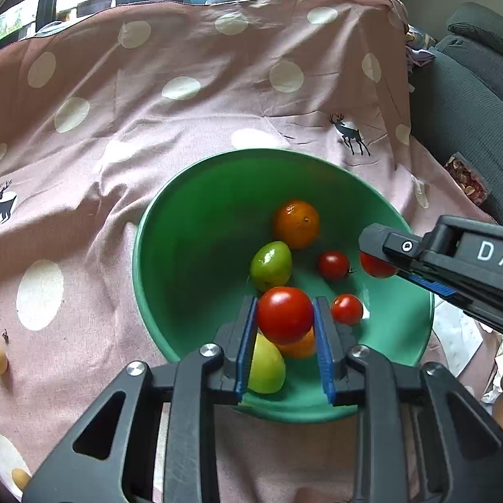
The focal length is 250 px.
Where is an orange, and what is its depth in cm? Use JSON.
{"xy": [296, 224], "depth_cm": 21.5}
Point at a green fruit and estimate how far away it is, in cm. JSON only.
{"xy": [271, 264], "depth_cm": 19.0}
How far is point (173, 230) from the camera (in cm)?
16.9
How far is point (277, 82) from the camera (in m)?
0.394
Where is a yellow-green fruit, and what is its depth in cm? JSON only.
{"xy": [266, 366], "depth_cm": 14.1}
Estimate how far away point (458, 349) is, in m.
0.217
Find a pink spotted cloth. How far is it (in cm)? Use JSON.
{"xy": [166, 119], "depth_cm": 30.8}
